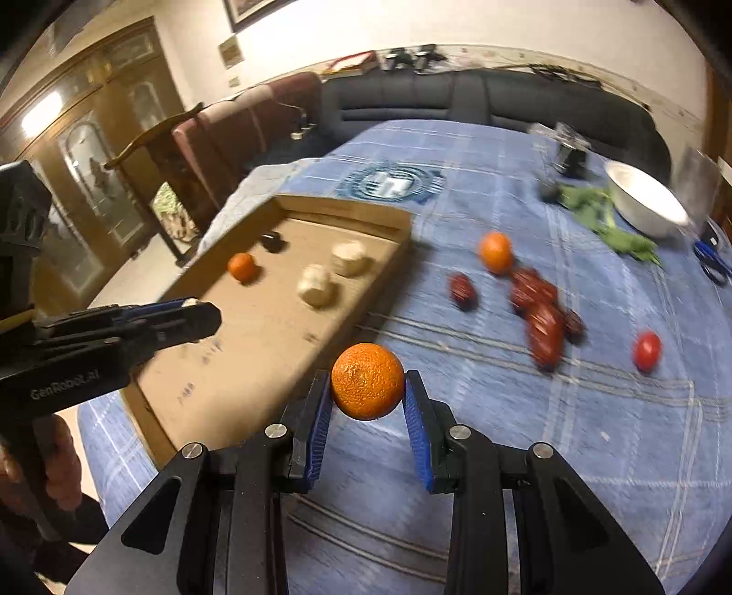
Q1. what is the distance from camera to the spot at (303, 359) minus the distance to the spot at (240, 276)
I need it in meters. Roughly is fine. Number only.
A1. -0.06

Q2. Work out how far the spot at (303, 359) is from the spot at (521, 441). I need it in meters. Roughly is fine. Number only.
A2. 0.17

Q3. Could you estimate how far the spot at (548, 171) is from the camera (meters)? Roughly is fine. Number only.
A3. 0.33

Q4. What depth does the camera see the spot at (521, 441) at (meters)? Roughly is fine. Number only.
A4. 0.14

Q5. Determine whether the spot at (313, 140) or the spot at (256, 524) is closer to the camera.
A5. spot at (256, 524)

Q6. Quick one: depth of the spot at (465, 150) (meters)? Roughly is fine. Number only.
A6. 0.41

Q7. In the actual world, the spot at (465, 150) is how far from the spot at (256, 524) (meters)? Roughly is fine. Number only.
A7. 0.52

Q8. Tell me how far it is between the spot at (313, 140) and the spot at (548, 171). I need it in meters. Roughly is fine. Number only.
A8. 1.35

